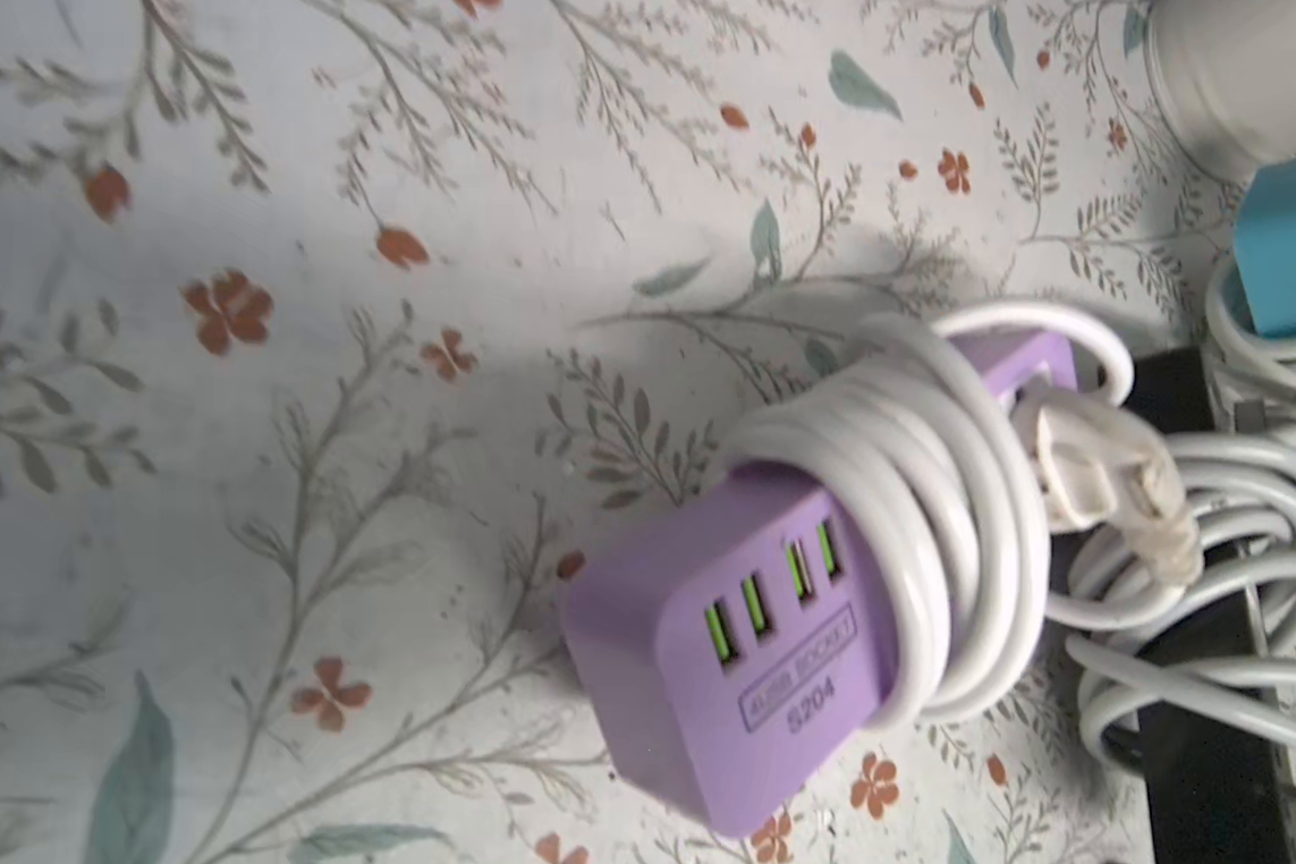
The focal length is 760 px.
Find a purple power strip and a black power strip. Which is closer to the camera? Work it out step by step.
Purple power strip: at (721, 737), depth ≈ 13.8 cm
Black power strip: at (1220, 807), depth ≈ 19.9 cm
Compare the depths: 13.8 < 19.9
Closer: purple power strip
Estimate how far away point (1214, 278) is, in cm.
31.2
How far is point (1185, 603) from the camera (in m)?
0.206
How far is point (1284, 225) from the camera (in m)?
0.269
